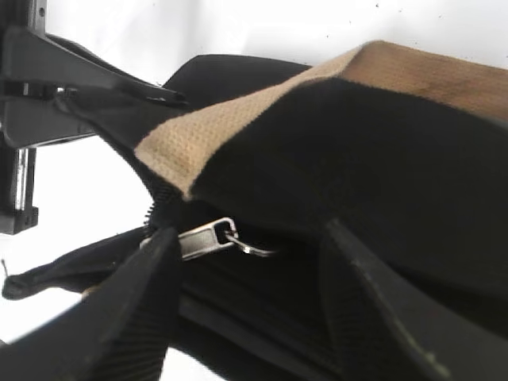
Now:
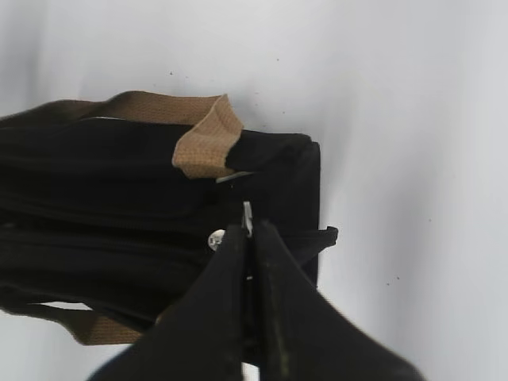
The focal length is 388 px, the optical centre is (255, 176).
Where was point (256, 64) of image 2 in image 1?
out of view
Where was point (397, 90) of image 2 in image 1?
out of view
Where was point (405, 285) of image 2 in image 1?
out of view
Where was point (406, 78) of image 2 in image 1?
out of view
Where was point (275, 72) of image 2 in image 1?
out of view
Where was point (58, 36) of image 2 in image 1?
out of view
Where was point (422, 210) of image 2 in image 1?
out of view
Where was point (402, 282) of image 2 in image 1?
out of view
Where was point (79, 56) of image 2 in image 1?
out of view
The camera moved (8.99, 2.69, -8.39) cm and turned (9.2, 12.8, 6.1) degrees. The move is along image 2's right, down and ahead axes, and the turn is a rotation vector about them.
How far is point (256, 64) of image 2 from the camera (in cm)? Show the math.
In image 1: out of view, so can't triangulate
Estimated depth: about 36.1 cm
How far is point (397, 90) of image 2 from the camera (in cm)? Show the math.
In image 1: out of view, so can't triangulate
Estimated depth: about 34.3 cm
